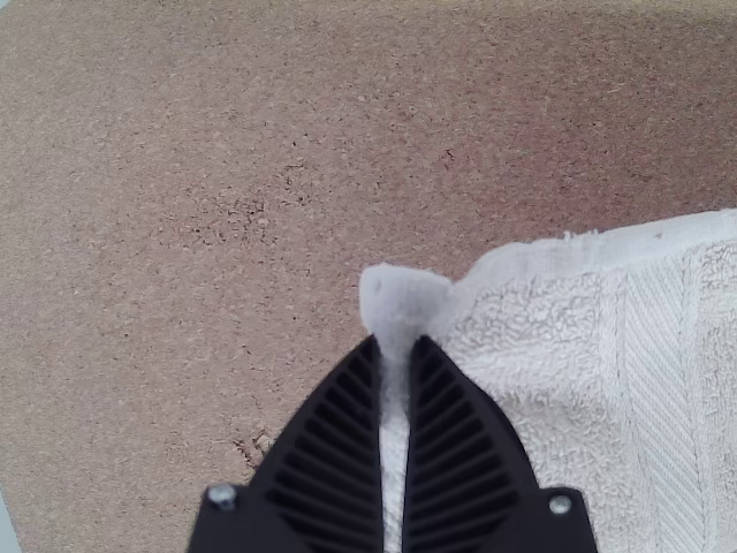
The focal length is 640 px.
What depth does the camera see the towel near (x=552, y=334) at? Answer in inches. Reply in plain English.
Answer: The camera is separated from the towel near (x=552, y=334) by 6.3 inches.
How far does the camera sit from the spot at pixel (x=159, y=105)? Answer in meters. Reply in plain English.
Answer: In camera coordinates, the spot at pixel (x=159, y=105) has a depth of 0.184 meters.
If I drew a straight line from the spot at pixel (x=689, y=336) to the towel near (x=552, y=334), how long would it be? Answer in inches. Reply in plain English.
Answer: Straight-line distance, the spot at pixel (x=689, y=336) to the towel near (x=552, y=334): 1.6 inches.
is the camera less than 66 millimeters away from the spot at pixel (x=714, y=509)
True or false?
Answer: false
